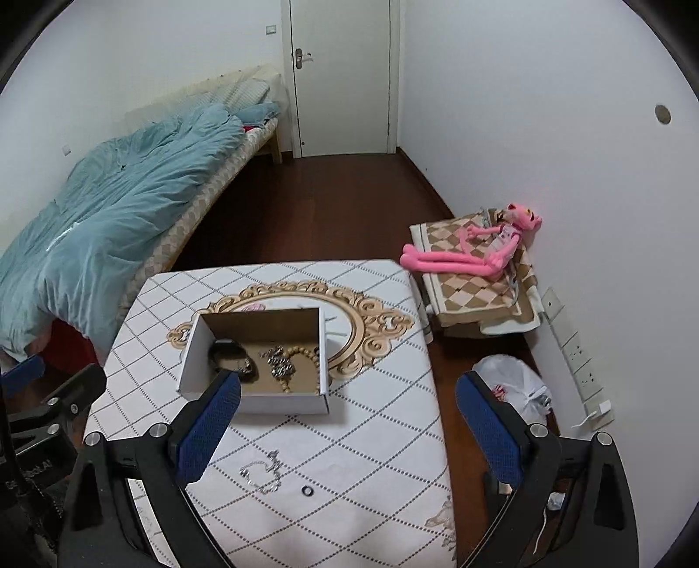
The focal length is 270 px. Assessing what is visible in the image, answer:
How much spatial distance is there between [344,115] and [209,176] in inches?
63.68

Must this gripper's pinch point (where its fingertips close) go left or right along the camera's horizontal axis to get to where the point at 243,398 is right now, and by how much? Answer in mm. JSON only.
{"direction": "left", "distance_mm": 114}

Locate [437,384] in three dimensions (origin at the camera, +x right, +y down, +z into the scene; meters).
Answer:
(0.280, 0.274, 0.783)

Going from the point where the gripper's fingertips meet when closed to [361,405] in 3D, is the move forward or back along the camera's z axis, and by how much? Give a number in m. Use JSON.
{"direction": "forward", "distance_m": 0.192}

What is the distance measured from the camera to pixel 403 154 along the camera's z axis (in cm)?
206.3

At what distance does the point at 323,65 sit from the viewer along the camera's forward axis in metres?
1.56

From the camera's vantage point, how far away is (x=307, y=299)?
445 millimetres

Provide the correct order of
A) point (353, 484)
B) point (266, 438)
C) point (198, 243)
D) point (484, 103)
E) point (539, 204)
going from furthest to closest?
point (198, 243) → point (484, 103) → point (539, 204) → point (266, 438) → point (353, 484)

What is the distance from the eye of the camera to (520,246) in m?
0.74

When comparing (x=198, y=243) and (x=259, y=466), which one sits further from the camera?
(x=198, y=243)

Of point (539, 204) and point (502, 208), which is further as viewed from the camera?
point (502, 208)

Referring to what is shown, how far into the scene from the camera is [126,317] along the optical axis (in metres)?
0.42

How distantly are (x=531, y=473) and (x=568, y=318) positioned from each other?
0.76 meters

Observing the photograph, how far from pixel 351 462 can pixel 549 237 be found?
777 millimetres

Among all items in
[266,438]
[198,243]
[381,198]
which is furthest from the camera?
[381,198]

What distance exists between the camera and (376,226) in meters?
1.38

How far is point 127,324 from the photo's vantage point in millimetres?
406

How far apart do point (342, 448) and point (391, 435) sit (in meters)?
0.06

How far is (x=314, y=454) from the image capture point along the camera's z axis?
278 millimetres

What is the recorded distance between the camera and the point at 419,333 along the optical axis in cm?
39.4

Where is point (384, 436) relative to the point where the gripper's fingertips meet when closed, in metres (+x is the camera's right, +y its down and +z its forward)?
(0.043, 0.131, 0.162)

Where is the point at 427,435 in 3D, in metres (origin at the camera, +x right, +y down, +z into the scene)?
(0.098, 0.169, 0.289)

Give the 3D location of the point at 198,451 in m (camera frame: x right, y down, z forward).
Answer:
(-0.048, 0.050, 0.066)

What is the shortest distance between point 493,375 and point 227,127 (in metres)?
1.53

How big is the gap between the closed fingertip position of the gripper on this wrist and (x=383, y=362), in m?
0.24

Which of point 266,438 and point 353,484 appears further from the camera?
point 266,438

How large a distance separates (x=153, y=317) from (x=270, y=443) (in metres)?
0.34
